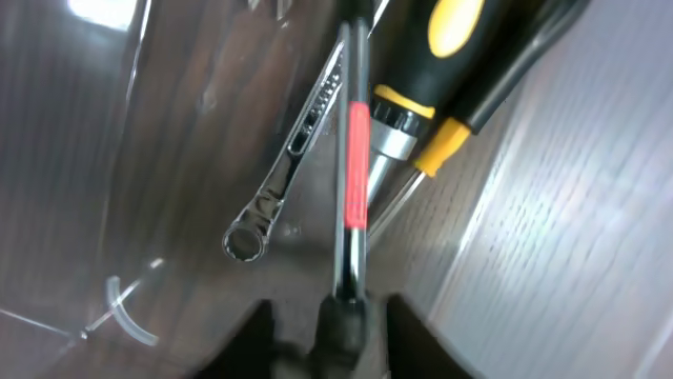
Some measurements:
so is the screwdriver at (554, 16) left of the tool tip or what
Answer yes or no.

No

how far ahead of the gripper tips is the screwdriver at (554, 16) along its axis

6.5 centimetres more.

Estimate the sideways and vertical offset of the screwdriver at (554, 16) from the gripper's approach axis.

It's 7.8 centimetres right and 7.5 centimetres up.

